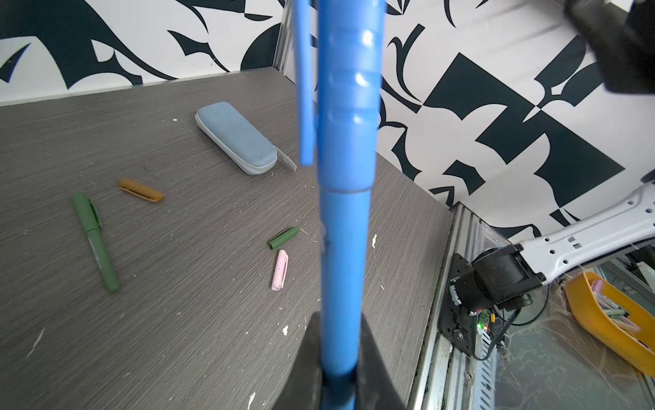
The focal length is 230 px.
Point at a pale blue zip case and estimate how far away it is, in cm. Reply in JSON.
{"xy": [223, 124], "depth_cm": 44.3}
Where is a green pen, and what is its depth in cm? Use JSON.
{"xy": [87, 214], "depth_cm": 28.8}
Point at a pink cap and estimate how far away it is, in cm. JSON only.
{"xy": [283, 258], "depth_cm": 35.8}
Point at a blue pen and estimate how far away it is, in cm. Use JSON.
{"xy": [351, 22], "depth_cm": 3.8}
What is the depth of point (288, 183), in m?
0.470
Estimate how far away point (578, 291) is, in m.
0.595
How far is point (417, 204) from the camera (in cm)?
61.0
